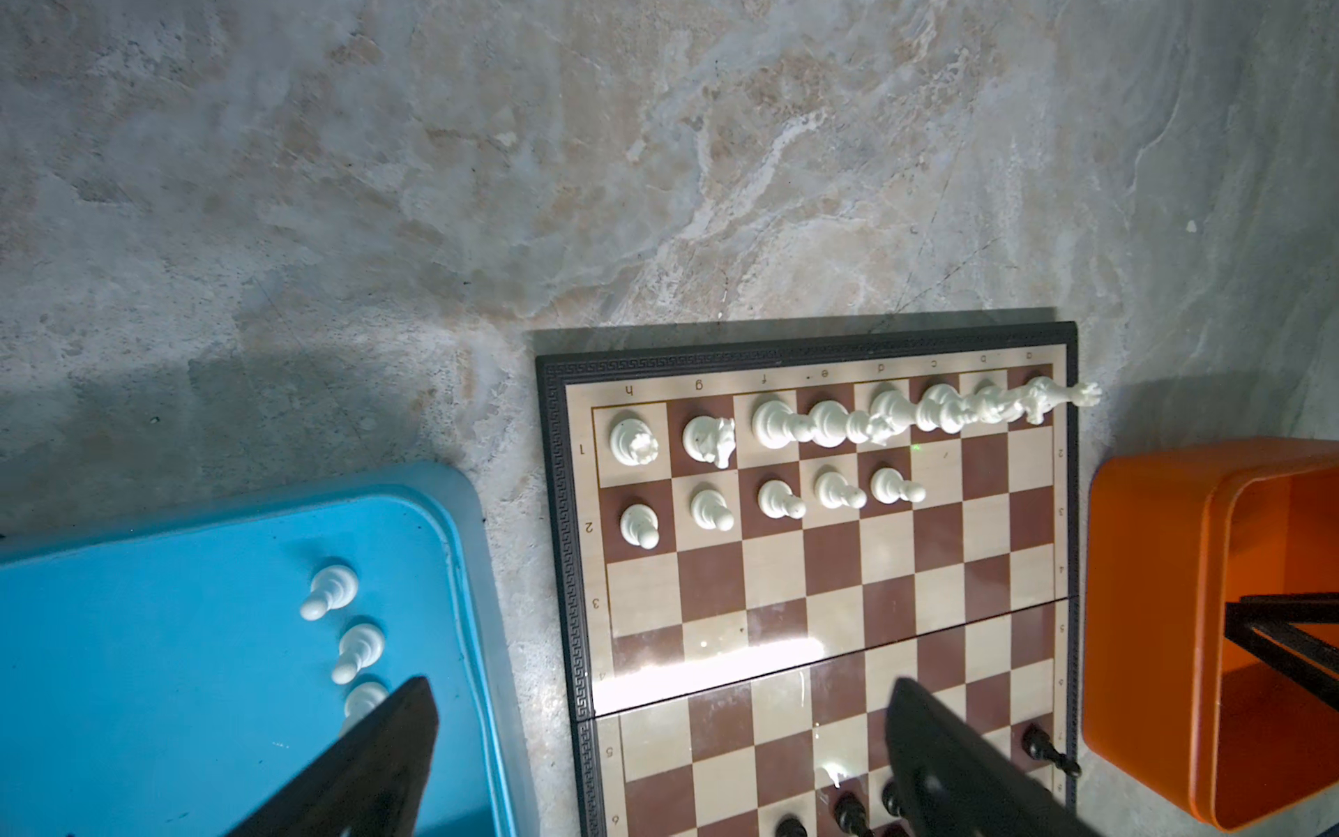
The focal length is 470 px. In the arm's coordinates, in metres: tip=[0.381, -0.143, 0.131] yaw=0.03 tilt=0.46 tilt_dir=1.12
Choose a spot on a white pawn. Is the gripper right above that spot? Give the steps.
White pawn: at (337, 579)
Where the gripper would land: (597, 544)
Offset right in the picture ≈ -0.099 m
Offset up in the picture ≈ -0.008 m
Picture right, in the arm's axes = (cos(yaw), sin(yaw)) = (cos(0.03), sin(0.03)) = (1.000, 0.030)
Picture up, in the arm's axes = (-sin(yaw), cos(yaw)) = (-0.030, 1.000)
Move = offset right * picture right + offset up * picture up = -0.099 * (1.000, 0.030) + (-0.008) * (-0.030, 1.000) = (-0.099, -0.011) m
New position = tip + move = (0.381, -0.143) + (-0.099, -0.011) = (0.282, -0.154) m
Distance to move = sqrt((-0.099)^2 + (-0.011)^2) = 0.100 m
Lined up (within 0.02 m)? 0.100 >= 0.02, so no
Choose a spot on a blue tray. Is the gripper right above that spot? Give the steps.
Blue tray: at (174, 702)
Where the gripper would land: (597, 544)
Offset right in the picture ≈ -0.159 m
Offset up in the picture ≈ -0.049 m
Picture right, in the arm's axes = (cos(yaw), sin(yaw)) = (cos(0.03), sin(0.03)) = (1.000, 0.030)
Picture up, in the arm's axes = (-sin(yaw), cos(yaw)) = (-0.030, 1.000)
Move = offset right * picture right + offset up * picture up = -0.159 * (1.000, 0.030) + (-0.049) * (-0.030, 1.000) = (-0.158, -0.054) m
New position = tip + move = (0.381, -0.143) + (-0.158, -0.054) = (0.223, -0.197) m
Distance to move = sqrt((-0.158)^2 + (-0.054)^2) = 0.167 m
Lined up (within 0.02 m)? 0.167 >= 0.02, so no
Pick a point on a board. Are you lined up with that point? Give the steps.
Board: at (741, 640)
Where the gripper would land: (597, 544)
Offset right in the picture ≈ 0.067 m
Offset up in the picture ≈ -0.047 m
Picture right, in the arm's axes = (cos(yaw), sin(yaw)) = (cos(0.03), sin(0.03)) = (1.000, 0.030)
Picture up, in the arm's axes = (-sin(yaw), cos(yaw)) = (-0.030, 1.000)
Move = offset right * picture right + offset up * picture up = 0.067 * (1.000, 0.030) + (-0.047) * (-0.030, 1.000) = (0.068, -0.045) m
New position = tip + move = (0.381, -0.143) + (0.068, -0.045) = (0.449, -0.188) m
Distance to move = sqrt(0.068^2 + (-0.045)^2) = 0.082 m
Lined up (within 0.02 m)? 0.082 >= 0.02, so no
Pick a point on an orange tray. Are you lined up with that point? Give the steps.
Orange tray: at (1211, 524)
Where the gripper would land: (597, 544)
Offset right in the picture ≈ 0.304 m
Offset up in the picture ≈ -0.002 m
Picture right, in the arm's axes = (cos(yaw), sin(yaw)) = (cos(0.03), sin(0.03)) = (1.000, 0.030)
Picture up, in the arm's axes = (-sin(yaw), cos(yaw)) = (-0.030, 1.000)
Move = offset right * picture right + offset up * picture up = 0.304 * (1.000, 0.030) + (-0.002) * (-0.030, 1.000) = (0.304, 0.007) m
New position = tip + move = (0.381, -0.143) + (0.304, 0.007) = (0.685, -0.136) m
Distance to move = sqrt(0.304^2 + 0.007^2) = 0.304 m
Lined up (within 0.02 m)? 0.304 >= 0.02, so no
